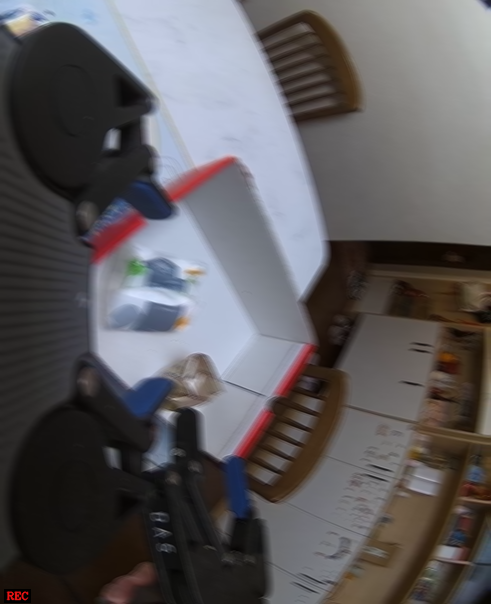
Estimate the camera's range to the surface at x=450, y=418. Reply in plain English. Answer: Its depth is about 1595 mm.
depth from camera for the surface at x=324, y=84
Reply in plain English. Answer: The surface at x=324, y=84 sits about 818 mm away.
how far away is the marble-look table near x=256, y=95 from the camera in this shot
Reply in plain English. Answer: About 408 mm.
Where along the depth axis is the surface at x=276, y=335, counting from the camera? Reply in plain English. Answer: Roughly 431 mm.
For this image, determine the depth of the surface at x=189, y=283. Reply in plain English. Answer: 303 mm or so.
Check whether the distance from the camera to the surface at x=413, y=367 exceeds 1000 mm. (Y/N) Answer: Y
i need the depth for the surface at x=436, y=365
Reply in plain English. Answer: Maybe 1947 mm.
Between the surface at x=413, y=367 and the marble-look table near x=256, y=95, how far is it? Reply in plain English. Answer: Approximately 2108 mm.
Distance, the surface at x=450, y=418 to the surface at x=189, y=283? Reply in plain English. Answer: ~2327 mm
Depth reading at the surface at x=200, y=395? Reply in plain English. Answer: I'd say 316 mm.
